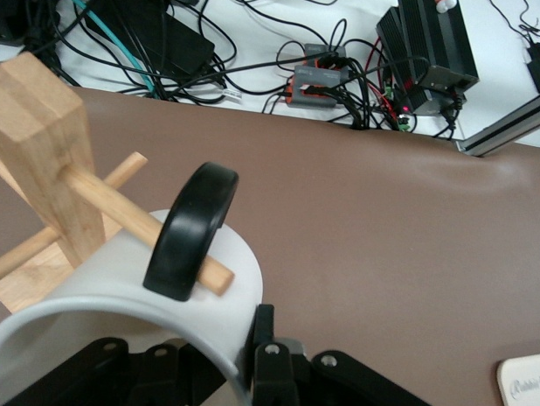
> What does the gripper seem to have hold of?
It appears to be gripping the rim of a white mug.
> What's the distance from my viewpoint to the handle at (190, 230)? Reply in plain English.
From the viewpoint of this photo, the handle at (190, 230) is 110 millimeters away.
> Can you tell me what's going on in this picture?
A black gripper is at a white mug beside a wooden stand with pegs on a brown surface, with tangled cables and dark boxes in the background.
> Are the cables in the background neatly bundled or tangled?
They are tangled in a messy pile.
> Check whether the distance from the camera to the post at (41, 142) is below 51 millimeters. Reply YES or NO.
NO
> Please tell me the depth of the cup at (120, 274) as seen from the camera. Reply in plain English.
The distance between the lens and the cup at (120, 274) is 115 millimeters.
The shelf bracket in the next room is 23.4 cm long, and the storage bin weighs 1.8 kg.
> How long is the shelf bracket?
23.4 cm
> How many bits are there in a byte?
Eight bits
